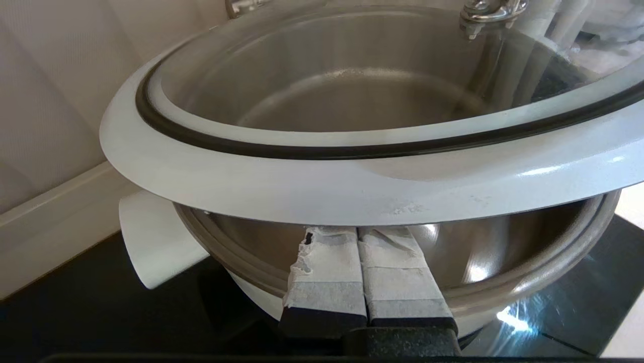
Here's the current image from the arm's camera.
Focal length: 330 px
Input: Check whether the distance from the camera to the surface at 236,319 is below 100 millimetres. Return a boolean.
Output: False
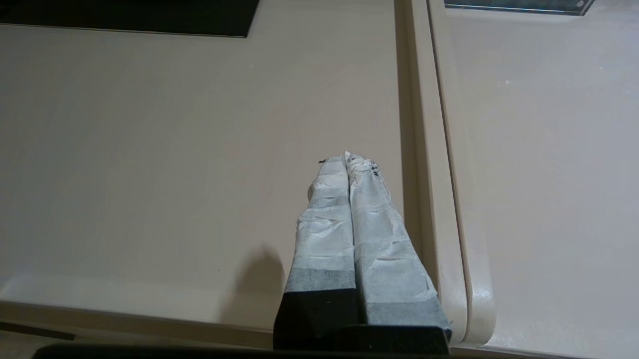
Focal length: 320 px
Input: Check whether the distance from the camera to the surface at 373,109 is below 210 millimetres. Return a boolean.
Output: False
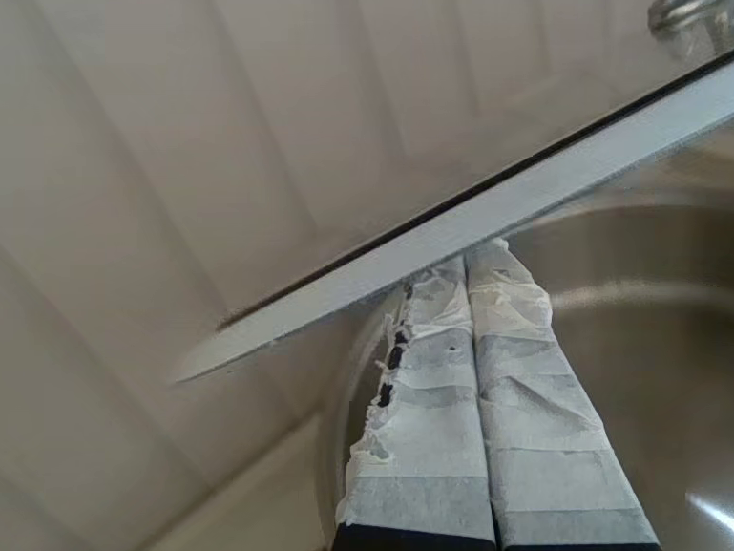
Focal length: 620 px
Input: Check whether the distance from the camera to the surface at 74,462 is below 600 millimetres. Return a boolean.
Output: True
